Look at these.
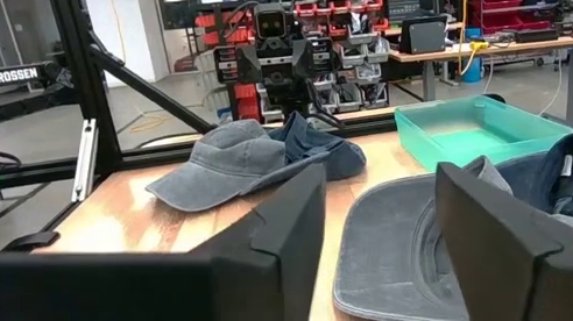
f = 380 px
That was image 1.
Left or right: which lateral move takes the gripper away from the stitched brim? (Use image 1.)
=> Left.
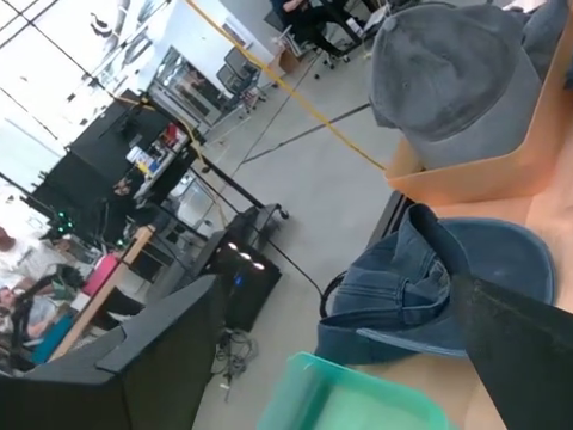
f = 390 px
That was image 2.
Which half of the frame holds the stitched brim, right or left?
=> Right.
